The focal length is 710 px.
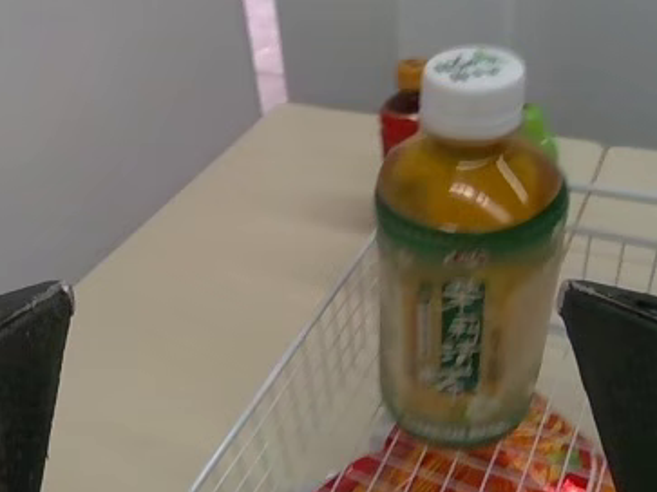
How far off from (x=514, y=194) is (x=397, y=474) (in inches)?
6.91

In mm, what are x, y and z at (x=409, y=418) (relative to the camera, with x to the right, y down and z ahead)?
(30, 65, 273)

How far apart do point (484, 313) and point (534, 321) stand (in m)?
0.021

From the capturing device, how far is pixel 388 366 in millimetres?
271

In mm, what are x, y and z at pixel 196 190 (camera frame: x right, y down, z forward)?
(-142, -59, 756)

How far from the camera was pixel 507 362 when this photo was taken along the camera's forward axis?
0.246 metres

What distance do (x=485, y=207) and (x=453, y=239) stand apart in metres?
0.013

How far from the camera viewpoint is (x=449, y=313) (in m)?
0.232

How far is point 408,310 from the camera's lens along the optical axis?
0.789 feet

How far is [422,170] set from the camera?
0.731 ft

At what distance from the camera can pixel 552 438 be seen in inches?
13.21

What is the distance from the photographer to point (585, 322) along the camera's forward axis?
0.101m

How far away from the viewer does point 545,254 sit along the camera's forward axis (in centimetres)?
22.4

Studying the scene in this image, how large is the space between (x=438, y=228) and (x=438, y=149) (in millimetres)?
25

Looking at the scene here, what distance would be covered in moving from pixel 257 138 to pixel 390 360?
59.8 cm

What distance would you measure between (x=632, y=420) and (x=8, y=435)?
72 mm

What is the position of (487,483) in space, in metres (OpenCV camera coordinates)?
(0.070, 0.106, 0.328)

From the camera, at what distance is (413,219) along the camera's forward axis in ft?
0.728
